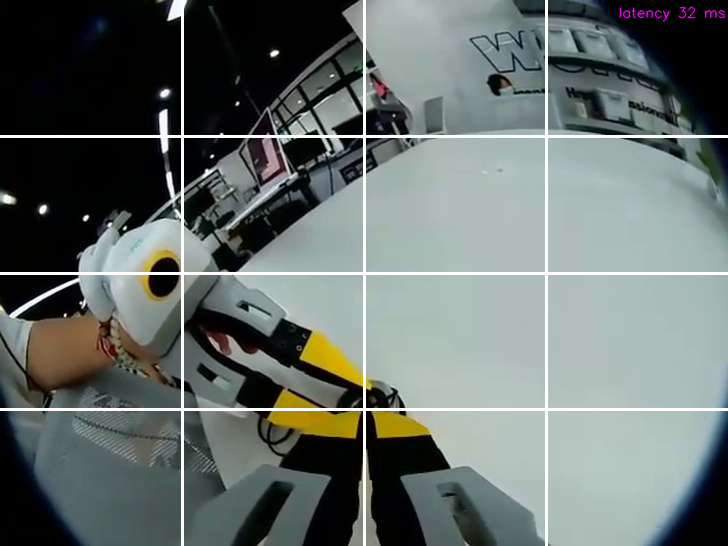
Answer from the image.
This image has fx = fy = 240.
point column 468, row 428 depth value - 11 cm
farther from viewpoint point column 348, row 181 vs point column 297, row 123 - point column 297, row 123
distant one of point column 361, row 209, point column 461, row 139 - point column 461, row 139
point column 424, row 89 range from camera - 155 cm
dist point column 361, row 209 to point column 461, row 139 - 61 cm
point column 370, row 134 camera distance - 212 cm
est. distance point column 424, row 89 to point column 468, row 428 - 243 cm
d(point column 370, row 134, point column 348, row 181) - 69 cm
